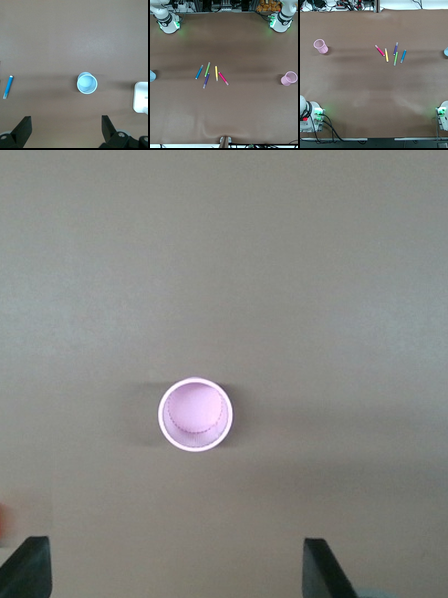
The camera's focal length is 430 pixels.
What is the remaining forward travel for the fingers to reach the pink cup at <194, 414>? About 44.7 cm
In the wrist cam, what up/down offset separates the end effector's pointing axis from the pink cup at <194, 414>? 0.7 cm up
